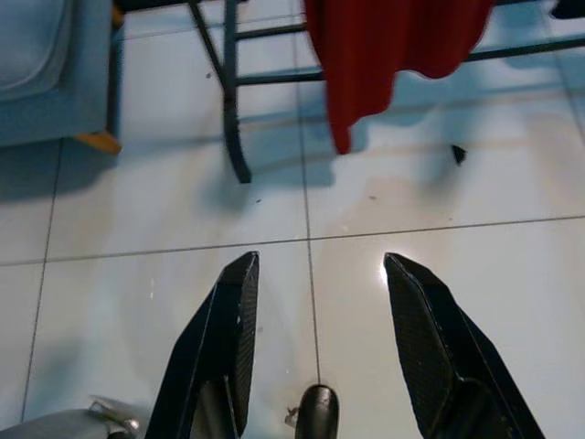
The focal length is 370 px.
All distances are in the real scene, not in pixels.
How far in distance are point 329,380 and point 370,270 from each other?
0.21 m

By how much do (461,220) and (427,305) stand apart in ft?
2.28

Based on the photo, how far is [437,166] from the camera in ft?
2.49

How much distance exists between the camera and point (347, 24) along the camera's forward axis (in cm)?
42.3

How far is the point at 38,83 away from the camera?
52.1cm

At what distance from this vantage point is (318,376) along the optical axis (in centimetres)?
64.5

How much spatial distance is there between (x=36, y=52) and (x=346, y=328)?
634 mm

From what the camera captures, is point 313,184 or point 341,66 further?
point 313,184

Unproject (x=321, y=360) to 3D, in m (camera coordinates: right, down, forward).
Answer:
(0.052, 0.258, 0.652)

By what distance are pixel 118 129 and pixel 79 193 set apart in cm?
16.8

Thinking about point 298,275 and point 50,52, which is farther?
point 298,275

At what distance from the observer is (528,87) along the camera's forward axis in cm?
80.5

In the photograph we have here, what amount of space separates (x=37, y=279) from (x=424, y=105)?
0.91m

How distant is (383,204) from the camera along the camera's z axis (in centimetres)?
73.2

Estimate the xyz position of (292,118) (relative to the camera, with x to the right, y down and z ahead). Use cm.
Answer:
(0.3, -20.5, 80.8)

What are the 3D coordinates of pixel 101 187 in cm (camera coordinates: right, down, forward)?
(-42.2, -5.6, 82.7)

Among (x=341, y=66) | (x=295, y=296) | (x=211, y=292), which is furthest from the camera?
(x=295, y=296)

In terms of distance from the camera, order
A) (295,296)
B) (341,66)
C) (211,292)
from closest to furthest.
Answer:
(211,292) → (341,66) → (295,296)

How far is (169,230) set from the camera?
30.58 inches

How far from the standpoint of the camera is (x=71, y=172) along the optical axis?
84.4 cm

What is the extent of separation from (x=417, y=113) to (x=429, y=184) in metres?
0.17

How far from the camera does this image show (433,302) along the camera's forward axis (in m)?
0.08

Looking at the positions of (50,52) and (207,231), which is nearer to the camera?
(50,52)
